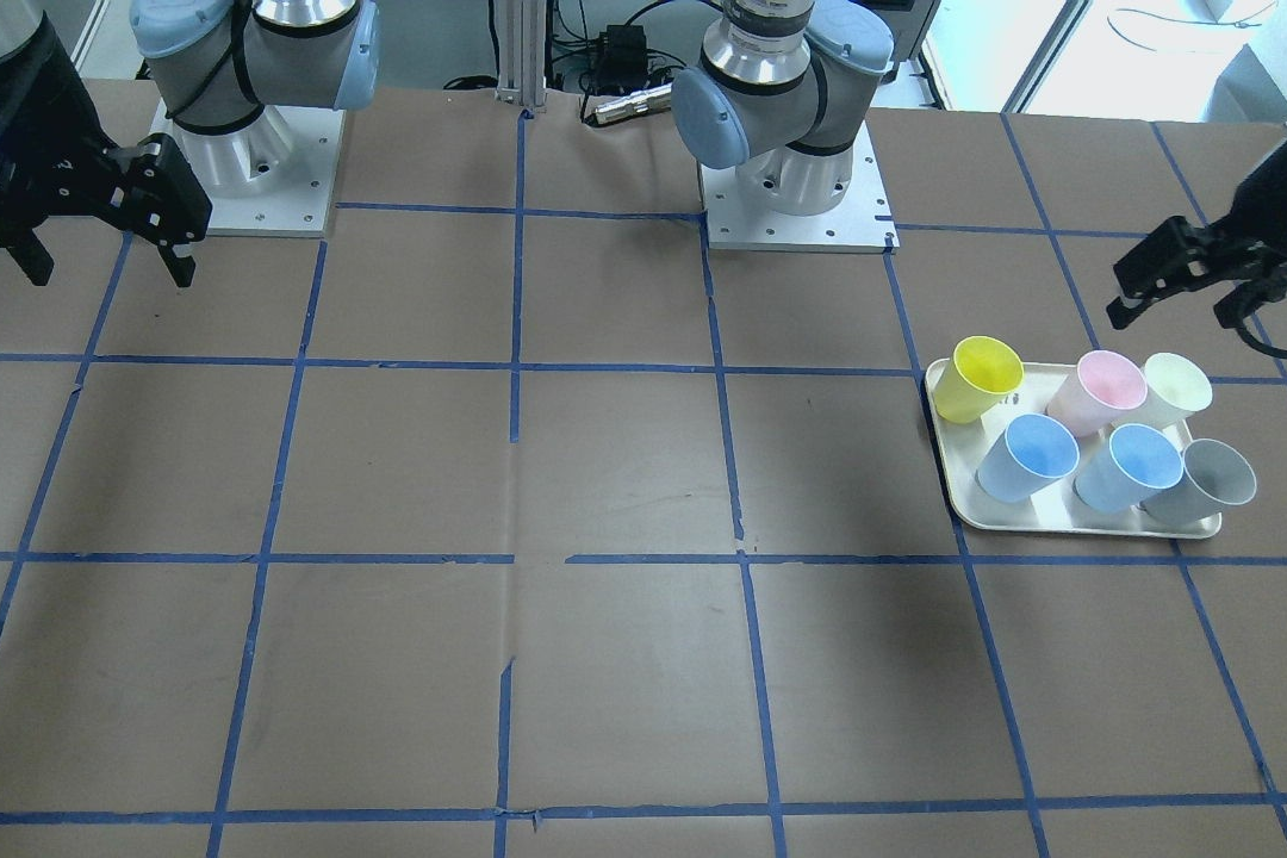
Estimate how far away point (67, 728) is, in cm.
75.2
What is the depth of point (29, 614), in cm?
80.0
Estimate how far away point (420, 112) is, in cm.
117.0
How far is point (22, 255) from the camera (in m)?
0.513
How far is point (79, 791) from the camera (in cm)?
72.2
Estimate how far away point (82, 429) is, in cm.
90.4
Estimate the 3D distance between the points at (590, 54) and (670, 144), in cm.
123.7
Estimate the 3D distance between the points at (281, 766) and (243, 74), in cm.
72.7
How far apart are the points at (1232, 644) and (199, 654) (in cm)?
102.7
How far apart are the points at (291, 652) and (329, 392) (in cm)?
29.5
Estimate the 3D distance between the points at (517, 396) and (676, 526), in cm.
23.3
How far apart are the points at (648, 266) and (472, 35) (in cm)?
158.8
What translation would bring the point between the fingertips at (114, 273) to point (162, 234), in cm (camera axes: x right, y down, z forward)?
5.4, -1.4, -4.6
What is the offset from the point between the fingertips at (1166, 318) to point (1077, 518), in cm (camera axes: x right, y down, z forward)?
9.8, 17.9, 27.4
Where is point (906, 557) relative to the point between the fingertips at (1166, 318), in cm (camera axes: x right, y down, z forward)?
-9.9, 21.6, 24.7
